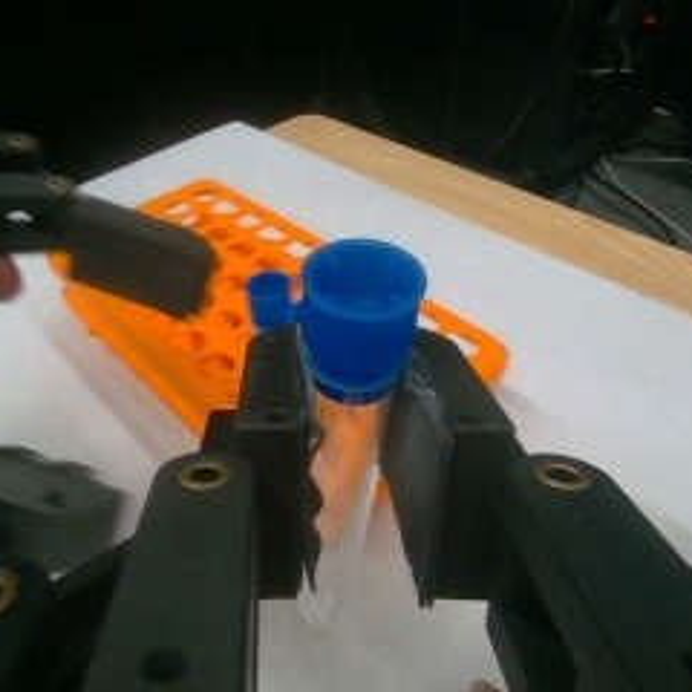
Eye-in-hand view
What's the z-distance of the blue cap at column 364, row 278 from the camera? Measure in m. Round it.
0.08 meters

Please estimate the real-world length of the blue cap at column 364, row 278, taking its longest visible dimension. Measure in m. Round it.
0.02 meters

